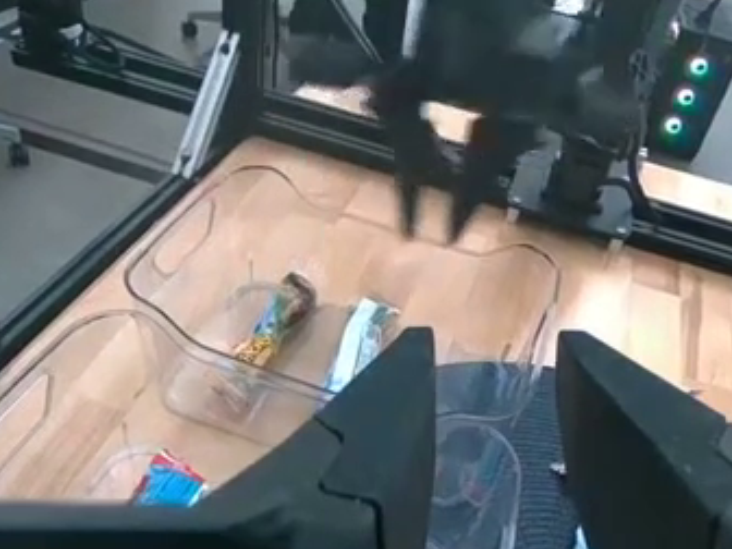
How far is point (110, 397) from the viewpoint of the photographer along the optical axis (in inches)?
19.93

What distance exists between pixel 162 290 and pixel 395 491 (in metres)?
0.554

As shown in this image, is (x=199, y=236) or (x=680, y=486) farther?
(x=199, y=236)

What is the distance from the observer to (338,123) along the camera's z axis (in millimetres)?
815

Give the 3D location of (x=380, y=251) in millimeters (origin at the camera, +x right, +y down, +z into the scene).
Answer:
(15, -22, 669)

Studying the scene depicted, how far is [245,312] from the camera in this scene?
23.00 inches

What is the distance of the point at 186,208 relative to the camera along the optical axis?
2.266 ft

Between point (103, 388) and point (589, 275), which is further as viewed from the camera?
point (589, 275)

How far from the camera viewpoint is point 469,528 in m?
0.443

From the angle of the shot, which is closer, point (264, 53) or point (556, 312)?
point (556, 312)

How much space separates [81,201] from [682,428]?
2.172 m

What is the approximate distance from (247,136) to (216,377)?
36.4 cm

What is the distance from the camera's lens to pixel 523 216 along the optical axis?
73.7 centimetres

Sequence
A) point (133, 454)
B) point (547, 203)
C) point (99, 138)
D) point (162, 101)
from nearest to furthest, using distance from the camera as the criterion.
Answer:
point (133, 454), point (547, 203), point (162, 101), point (99, 138)

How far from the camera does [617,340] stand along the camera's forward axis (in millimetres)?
607

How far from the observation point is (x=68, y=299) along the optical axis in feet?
1.909

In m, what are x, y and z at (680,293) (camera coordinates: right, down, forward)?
(0.311, 0.018, 0.672)

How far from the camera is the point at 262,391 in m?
0.519

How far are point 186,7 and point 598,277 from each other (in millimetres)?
3066

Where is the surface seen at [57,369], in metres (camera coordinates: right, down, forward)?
(-0.217, 0.067, 0.521)

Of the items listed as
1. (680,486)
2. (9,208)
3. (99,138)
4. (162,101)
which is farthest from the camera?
(99,138)

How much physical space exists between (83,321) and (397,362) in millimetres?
518

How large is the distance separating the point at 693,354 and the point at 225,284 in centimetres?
41.3
